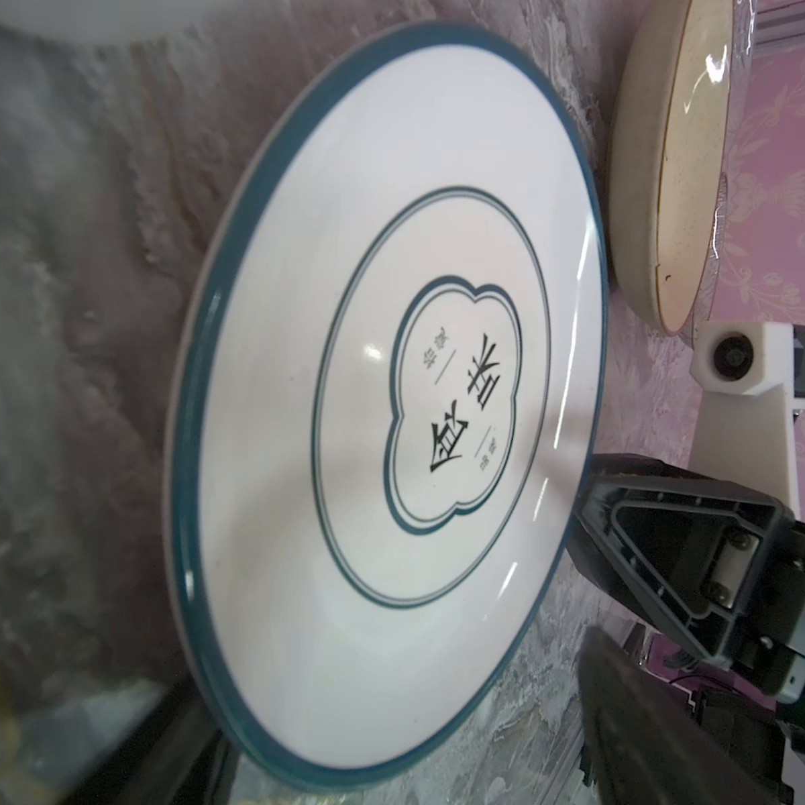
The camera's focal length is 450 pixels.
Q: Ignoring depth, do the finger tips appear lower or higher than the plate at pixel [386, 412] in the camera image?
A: Lower
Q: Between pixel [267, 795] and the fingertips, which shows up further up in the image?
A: The fingertips
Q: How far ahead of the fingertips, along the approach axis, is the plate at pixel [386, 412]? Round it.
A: Approx. 3 cm
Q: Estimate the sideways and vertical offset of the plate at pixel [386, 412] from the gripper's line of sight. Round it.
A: Left: 1 cm, up: 4 cm
